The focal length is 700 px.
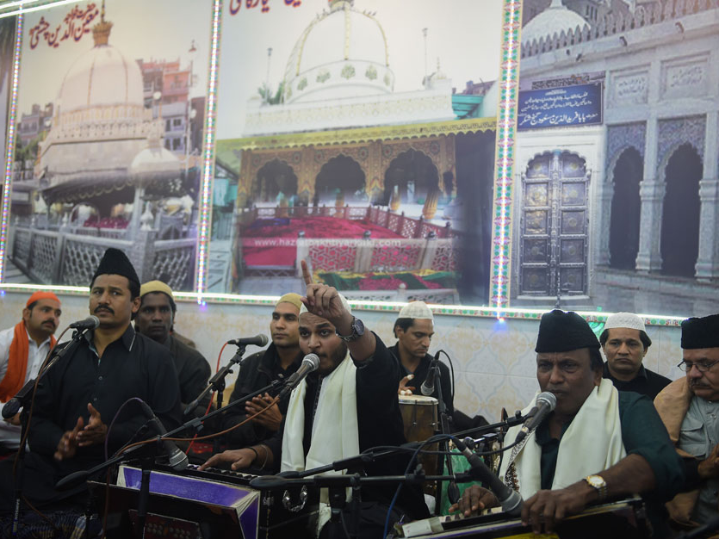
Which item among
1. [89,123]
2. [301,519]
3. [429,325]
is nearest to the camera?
[301,519]

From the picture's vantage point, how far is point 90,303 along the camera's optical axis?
348 cm

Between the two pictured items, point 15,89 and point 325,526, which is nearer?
point 325,526

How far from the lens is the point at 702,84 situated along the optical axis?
5.07 meters

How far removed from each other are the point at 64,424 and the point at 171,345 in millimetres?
1644

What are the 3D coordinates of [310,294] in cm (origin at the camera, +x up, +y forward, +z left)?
(-9, 247, 17)

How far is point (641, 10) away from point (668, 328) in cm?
243

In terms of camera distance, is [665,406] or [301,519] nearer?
[301,519]

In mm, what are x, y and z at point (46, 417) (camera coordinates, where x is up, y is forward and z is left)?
(-707, 3373, 1496)

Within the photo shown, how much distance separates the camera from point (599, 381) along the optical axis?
7.84 feet

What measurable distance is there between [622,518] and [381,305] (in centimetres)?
421

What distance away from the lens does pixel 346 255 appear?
626cm

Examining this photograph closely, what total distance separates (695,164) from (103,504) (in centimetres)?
458

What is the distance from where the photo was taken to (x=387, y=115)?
6285 millimetres

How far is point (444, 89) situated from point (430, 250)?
139 cm

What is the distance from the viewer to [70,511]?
3276 mm

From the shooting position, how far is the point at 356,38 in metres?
6.47

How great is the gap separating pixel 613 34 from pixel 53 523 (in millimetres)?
5016

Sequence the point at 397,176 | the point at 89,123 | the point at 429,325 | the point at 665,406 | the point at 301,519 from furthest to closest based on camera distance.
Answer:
the point at 89,123, the point at 397,176, the point at 429,325, the point at 665,406, the point at 301,519

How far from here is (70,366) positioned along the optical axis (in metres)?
3.39

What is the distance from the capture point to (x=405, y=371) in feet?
14.5

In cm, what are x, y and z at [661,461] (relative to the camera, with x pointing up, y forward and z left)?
(-57, 204, -89)

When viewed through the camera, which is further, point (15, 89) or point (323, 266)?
point (15, 89)
